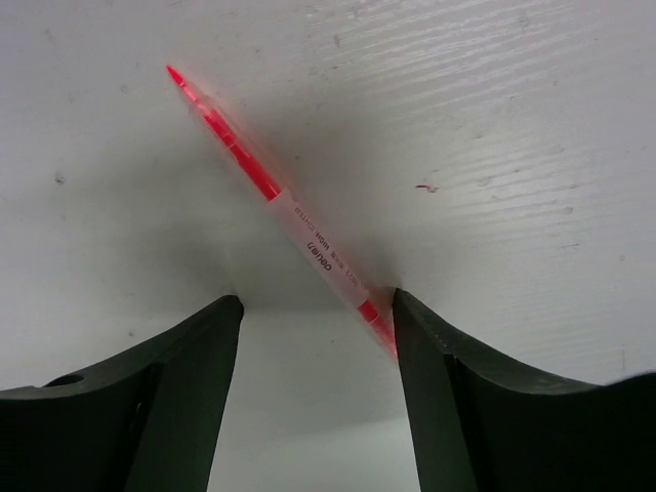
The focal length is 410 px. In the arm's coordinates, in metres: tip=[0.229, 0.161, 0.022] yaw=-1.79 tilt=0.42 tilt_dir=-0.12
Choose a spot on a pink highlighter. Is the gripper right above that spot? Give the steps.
Pink highlighter: pixel (318, 248)
Spot straight below the gripper: (315, 299)
Offset right in the image ≈ 0.001 m
Offset up in the image ≈ 0.022 m
Image right, in the arm's axes = (cos(yaw), sin(yaw)) = (cos(-1.79), sin(-1.79)) = (-0.217, -0.976)
Image up, in the arm's axes = (-sin(yaw), cos(yaw)) = (0.976, -0.217)
Move = offset right × image right + offset up × image up = 0.001 × (-0.217, -0.976) + 0.022 × (0.976, -0.217) = (0.021, -0.006) m
Target = tip + move = (0.229, 0.161) + (0.021, -0.006) = (0.250, 0.155) m
Length of the move = √(0.021² + (-0.006)²) = 0.022 m
Lined up (within 0.02 m)? 0.022 ≥ 0.02, so no
